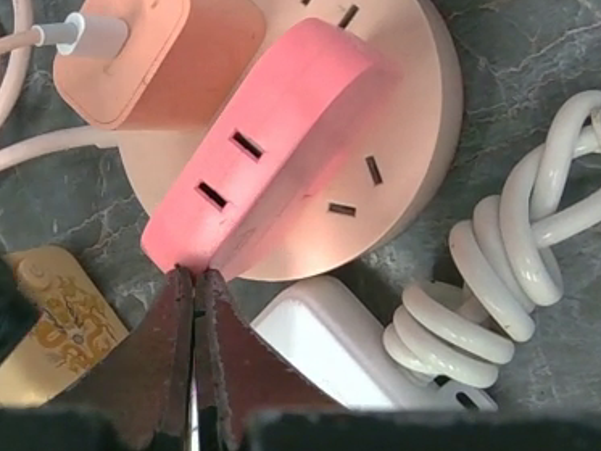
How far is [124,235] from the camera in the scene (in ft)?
0.828

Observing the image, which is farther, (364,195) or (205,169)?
(364,195)

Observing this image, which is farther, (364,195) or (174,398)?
(364,195)

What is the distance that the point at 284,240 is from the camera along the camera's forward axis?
0.194 meters

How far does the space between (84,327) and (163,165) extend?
70 millimetres

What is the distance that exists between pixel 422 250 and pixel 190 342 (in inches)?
4.80

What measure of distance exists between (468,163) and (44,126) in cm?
15.9

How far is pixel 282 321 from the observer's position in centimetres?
19.7

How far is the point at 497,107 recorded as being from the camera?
7.93 inches

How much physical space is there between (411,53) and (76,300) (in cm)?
14.4

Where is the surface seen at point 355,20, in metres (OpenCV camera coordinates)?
(0.013, -0.053, 0.181)

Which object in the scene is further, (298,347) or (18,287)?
(298,347)

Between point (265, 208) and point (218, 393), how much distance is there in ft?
0.235

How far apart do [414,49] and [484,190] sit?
0.050m

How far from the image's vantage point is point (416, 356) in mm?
187

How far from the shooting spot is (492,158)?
0.203m

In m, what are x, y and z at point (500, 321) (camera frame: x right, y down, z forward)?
(0.048, 0.023, 0.180)

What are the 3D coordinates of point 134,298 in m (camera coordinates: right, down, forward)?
(-0.062, 0.027, 0.253)

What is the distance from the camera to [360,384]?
7.53 inches

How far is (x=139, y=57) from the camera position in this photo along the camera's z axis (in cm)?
15.8

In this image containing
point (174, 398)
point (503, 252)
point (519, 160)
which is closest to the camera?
point (174, 398)

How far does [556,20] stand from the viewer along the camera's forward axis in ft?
0.635

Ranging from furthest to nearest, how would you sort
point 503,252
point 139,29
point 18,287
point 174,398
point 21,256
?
point 21,256
point 503,252
point 139,29
point 18,287
point 174,398
